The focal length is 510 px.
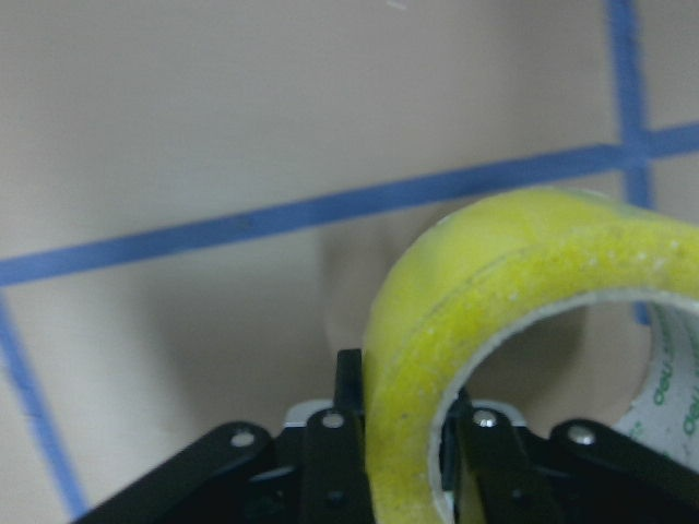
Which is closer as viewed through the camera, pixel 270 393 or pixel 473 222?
pixel 473 222

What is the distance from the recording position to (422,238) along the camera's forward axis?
14.6 centimetres

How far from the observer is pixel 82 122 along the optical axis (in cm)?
16.6

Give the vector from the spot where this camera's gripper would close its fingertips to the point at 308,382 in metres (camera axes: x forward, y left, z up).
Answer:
(0.033, 0.030, -0.007)

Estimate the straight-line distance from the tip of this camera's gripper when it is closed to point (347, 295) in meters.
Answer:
0.038

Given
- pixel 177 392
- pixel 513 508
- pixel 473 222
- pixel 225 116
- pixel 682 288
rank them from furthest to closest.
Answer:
pixel 177 392 → pixel 225 116 → pixel 473 222 → pixel 682 288 → pixel 513 508

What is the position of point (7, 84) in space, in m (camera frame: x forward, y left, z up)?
(0.163, 0.112, 0.056)

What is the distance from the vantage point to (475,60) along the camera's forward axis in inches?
6.37

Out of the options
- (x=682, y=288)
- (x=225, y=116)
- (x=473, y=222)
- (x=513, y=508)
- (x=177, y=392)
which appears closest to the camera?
(x=513, y=508)

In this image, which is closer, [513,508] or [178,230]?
[513,508]

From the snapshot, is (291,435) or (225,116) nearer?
(291,435)

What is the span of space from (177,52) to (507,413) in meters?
0.142

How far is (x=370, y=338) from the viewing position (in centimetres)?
14.0

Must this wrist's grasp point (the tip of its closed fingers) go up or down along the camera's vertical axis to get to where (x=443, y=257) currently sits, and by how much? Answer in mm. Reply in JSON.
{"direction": "up", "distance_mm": 39}

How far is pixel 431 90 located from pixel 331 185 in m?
0.045

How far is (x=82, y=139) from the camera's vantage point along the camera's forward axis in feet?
0.549

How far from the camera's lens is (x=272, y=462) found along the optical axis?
0.349ft

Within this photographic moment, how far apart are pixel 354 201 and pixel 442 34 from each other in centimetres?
5.9

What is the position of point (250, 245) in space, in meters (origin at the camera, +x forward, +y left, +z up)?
(0.177, 0.037, 0.005)

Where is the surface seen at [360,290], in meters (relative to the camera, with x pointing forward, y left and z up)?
(0.182, -0.001, -0.011)

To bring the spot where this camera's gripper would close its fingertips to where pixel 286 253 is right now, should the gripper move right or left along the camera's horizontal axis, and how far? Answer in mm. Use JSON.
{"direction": "left", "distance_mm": 36}

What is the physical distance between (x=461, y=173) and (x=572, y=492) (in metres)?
0.104

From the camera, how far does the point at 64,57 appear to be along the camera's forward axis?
0.526 ft

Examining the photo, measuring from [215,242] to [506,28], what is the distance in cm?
11.8

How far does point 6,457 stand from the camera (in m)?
0.200

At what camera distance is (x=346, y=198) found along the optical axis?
0.173 meters
